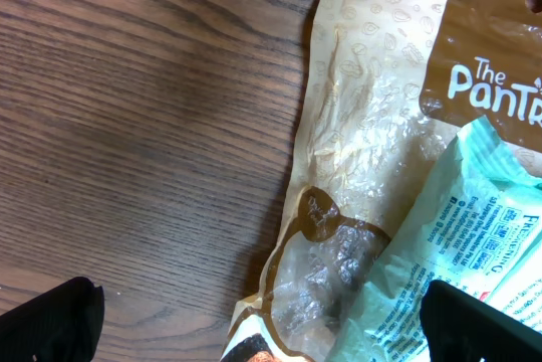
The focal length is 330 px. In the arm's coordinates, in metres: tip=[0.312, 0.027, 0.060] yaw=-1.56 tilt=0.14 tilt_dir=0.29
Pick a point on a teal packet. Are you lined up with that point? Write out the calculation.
Teal packet: at (489, 219)
Going straight down, the gripper lands at: (256, 204)
Offset right in the image ≈ 0.066 m
Offset up in the image ≈ 0.024 m (measured in the arm's xy plane; from this camera angle, the point appears below the landing spot)
Image right, in the arm's axes = (cos(yaw), sin(yaw)) = (cos(-1.56), sin(-1.56)) = (0.011, -1.000)
Image up, in the arm's axes = (-sin(yaw), cos(yaw)) = (1.000, 0.011)
Move = offset right * image right + offset up * image up = 0.066 * (0.011, -1.000) + 0.024 * (1.000, 0.011) = (0.025, -0.066) m
New position = tip + move = (0.312, 0.027) + (0.025, -0.066) = (0.337, -0.039) m
Distance to move = sqrt(0.025^2 + (-0.066)^2) = 0.071 m
Lined up (within 0.02 m)? 0.071 >= 0.02, so no
